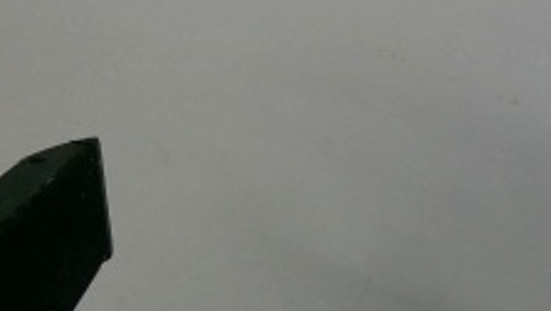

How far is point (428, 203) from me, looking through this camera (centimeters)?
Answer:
15.8 cm.
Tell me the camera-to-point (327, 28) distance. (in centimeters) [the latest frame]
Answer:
21.0 cm.
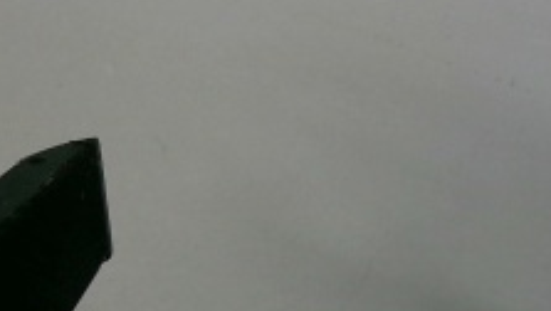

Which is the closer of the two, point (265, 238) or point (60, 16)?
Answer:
Point (265, 238).
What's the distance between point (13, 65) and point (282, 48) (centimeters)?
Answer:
11.0 cm.
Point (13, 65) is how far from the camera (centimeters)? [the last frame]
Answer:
22.0 cm.
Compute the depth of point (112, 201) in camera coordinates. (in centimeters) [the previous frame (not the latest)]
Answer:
17.4 cm.
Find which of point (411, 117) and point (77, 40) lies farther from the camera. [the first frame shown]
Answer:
Point (77, 40).
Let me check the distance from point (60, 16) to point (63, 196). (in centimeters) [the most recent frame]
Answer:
18.0 cm.
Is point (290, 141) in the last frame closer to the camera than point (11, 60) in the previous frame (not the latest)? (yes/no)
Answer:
Yes.
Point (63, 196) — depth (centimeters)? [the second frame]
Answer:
8.1 cm.
